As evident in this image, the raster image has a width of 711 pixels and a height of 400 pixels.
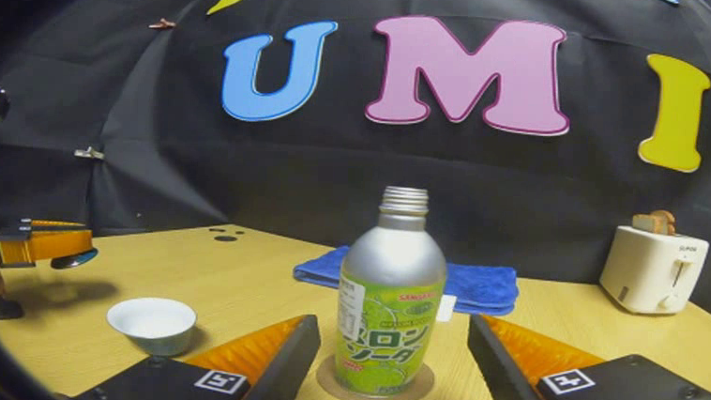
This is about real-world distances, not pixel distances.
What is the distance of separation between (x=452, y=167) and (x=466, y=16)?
1.119ft

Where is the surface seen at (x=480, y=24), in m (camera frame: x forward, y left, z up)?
(0.426, -0.216, 0.375)

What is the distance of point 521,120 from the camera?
43.6cm

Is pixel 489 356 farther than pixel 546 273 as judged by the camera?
No

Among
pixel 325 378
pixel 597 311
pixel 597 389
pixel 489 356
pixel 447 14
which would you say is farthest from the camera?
pixel 447 14

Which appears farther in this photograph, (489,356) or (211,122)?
(211,122)

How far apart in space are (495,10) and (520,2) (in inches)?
2.34

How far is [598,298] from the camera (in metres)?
0.367

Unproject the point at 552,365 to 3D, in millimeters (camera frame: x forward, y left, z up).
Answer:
(79, -73, -73)

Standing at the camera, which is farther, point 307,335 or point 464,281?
point 464,281

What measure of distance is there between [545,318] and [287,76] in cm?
69.1

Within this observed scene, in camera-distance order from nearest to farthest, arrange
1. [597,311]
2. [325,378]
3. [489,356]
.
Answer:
[489,356]
[325,378]
[597,311]

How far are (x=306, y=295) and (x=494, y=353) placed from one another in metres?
0.361

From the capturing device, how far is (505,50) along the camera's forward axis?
418 millimetres

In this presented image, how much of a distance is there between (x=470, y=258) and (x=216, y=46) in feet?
2.827

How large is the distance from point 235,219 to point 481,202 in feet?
2.042

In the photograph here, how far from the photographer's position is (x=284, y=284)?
18.08 inches

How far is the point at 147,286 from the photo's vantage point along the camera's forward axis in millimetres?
384

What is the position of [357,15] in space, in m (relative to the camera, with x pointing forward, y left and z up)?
(0.516, 0.011, 0.441)

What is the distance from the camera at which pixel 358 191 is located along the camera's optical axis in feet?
1.952

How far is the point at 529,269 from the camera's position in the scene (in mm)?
487

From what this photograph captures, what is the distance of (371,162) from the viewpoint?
570 mm

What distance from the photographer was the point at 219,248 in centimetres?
61.4
